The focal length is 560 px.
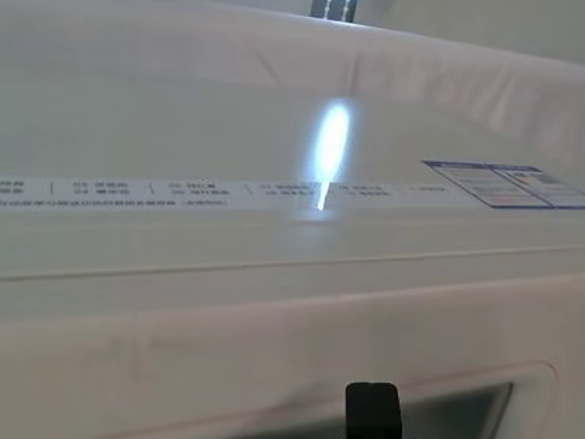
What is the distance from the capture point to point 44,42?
0.409m

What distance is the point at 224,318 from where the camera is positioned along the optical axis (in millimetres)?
157

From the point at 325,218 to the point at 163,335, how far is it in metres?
0.090

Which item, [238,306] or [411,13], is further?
[411,13]

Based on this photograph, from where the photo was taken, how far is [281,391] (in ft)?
0.574

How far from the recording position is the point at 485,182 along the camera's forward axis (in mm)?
311

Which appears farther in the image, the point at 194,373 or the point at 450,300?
the point at 450,300

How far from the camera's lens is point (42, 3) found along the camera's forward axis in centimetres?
40.1

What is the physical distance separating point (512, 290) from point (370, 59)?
379 mm

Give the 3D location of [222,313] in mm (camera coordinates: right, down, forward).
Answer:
(-19, 26, 157)

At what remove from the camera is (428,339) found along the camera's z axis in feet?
0.626

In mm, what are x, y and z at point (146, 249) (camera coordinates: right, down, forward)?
(-44, 9, 176)

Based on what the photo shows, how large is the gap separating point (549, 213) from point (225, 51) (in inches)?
11.87

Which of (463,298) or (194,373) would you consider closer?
(194,373)

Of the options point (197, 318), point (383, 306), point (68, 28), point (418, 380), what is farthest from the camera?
point (68, 28)

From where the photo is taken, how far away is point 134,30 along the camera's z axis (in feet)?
1.415

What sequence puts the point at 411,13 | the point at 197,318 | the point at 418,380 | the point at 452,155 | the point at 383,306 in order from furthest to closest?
the point at 411,13 > the point at 452,155 > the point at 418,380 > the point at 383,306 > the point at 197,318

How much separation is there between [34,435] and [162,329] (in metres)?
0.041

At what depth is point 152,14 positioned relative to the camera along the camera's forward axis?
43.4 centimetres

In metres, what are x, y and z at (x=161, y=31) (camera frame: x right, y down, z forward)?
(-0.102, -0.147, 0.440)

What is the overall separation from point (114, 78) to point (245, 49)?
0.397 feet

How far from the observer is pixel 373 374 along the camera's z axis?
0.187 m

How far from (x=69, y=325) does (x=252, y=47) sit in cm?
37.8
